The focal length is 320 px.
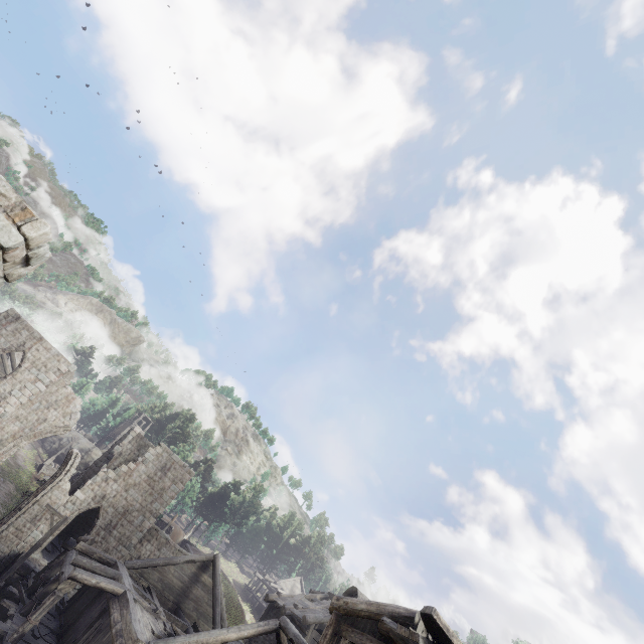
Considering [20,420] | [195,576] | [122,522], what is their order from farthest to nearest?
[122,522]
[20,420]
[195,576]

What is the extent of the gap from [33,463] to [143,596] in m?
34.1

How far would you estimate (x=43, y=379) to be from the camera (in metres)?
23.4

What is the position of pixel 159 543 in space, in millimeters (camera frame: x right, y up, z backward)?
(-13469, -18389, -26688)

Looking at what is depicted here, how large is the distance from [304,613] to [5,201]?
30535 millimetres

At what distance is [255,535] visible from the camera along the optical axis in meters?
74.8

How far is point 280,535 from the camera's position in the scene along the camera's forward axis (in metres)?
73.9

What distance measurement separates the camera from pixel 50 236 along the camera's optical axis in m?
6.06

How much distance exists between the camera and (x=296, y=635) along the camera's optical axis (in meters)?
12.8

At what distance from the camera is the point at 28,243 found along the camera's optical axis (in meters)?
5.76

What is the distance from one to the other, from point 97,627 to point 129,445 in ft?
63.2

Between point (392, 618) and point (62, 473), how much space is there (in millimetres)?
26146

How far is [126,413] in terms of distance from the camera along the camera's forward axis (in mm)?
69312

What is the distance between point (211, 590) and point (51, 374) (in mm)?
18783

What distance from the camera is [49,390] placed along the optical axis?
2372 cm

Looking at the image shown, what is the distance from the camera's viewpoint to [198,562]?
20719 mm

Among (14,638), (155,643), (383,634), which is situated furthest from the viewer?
(14,638)

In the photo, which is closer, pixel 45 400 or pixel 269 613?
pixel 45 400

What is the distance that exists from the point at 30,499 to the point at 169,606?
12.1 m

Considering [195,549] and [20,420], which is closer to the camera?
[20,420]

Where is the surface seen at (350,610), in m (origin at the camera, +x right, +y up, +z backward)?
(0.69, -6.98, -7.79)

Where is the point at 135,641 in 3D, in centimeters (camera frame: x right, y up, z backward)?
(-658, -1127, -1136)

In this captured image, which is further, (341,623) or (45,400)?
(45,400)
